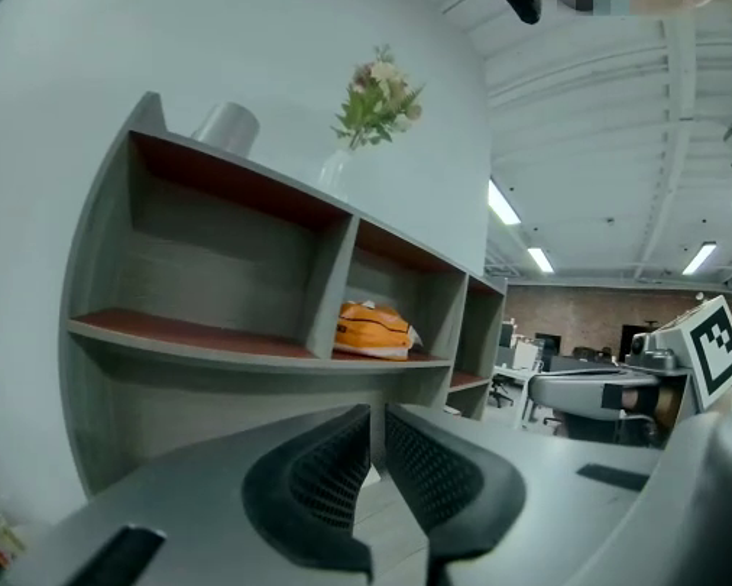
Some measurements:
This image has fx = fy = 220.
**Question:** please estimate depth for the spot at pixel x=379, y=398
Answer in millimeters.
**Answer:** Looks like 510 millimeters.

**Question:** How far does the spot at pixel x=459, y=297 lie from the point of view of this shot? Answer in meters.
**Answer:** Around 0.474 meters.

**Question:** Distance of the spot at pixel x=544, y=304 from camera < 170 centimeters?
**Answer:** No

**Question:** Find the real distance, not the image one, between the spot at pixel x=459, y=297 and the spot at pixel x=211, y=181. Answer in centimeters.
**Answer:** I'd say 51.0 centimeters.

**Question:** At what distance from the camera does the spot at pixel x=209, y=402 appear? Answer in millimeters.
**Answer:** Close to 299 millimeters.

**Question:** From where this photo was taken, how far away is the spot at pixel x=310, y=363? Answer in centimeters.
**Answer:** Somewhere near 27.6 centimeters.

